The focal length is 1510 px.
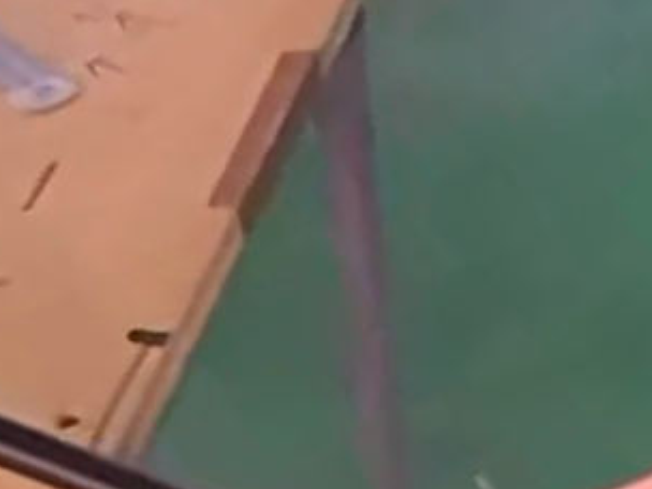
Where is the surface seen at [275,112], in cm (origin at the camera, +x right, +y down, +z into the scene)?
(-2.1, -5.5, 63.1)

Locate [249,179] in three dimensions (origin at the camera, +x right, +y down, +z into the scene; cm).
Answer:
(-3.0, -2.6, 59.5)

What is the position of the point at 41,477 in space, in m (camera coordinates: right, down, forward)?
(-0.084, 0.069, 0.453)

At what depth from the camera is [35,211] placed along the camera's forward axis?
59.4 centimetres

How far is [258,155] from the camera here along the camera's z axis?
60.7cm

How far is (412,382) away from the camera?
2.00 metres

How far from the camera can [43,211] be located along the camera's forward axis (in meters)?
0.60

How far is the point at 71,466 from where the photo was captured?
1.477 ft

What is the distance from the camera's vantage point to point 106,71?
0.67 m

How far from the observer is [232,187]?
0.59 meters

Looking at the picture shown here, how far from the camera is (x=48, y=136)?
25.47 inches

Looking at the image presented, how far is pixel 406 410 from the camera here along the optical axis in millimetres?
2017
